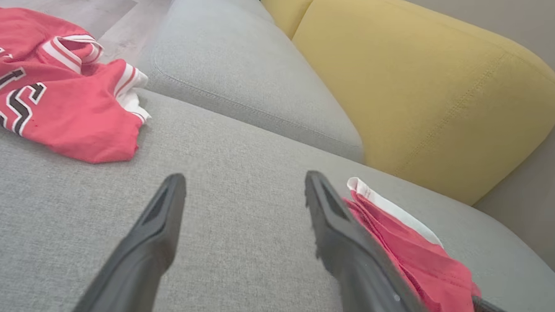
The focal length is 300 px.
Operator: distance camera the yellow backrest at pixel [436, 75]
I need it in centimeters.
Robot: 71.4
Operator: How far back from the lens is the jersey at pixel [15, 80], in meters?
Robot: 0.230
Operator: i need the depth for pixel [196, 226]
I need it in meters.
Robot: 0.241
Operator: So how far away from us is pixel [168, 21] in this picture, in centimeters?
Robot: 82.2
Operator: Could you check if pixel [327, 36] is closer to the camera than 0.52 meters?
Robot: No.
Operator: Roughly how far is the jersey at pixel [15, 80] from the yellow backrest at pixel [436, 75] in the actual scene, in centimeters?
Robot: 76.3
